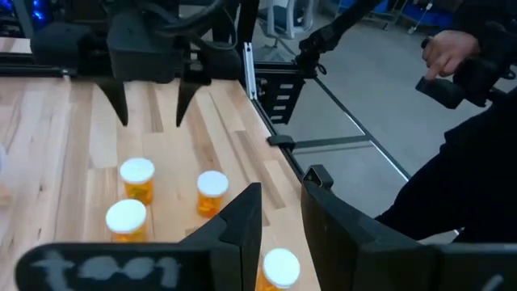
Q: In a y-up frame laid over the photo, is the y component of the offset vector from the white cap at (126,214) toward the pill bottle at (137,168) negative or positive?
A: positive
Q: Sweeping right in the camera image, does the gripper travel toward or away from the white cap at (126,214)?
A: away from
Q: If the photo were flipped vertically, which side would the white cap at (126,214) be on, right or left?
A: left
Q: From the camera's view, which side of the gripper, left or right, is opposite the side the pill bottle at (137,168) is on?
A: right
